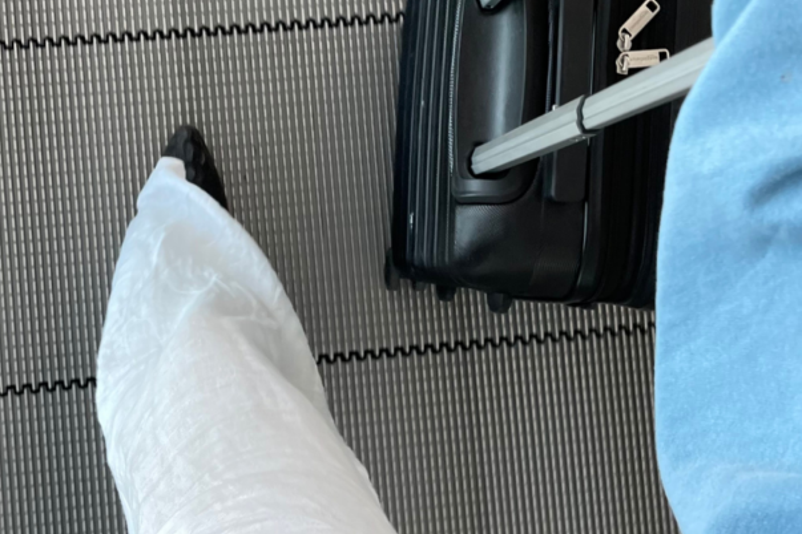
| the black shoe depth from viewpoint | 1.27m |
